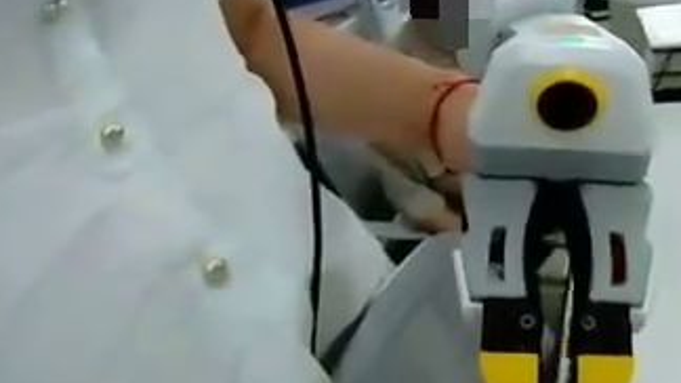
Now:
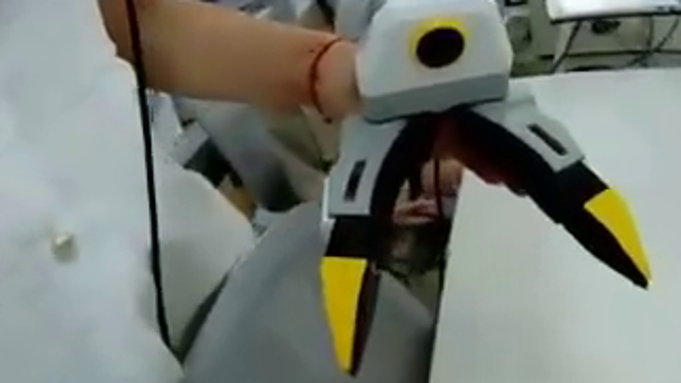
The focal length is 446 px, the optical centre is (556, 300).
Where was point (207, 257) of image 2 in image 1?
[352, 283]
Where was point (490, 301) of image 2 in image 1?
hidden
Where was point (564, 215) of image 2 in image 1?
moved
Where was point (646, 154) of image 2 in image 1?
out of view
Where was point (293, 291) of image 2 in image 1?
[433, 318]
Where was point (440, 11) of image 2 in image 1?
moved
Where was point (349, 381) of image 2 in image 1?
out of view
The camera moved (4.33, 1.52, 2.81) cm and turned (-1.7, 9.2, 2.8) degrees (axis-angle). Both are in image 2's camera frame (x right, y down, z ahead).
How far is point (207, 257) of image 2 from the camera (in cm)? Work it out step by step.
Same point in image 1: (352, 283)
Lens distortion: too large to triangulate
Depth ≈ 21.5 cm
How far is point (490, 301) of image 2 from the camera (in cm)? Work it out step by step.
Same point in image 1: hidden, so can't triangulate
Depth ≈ 38.8 cm
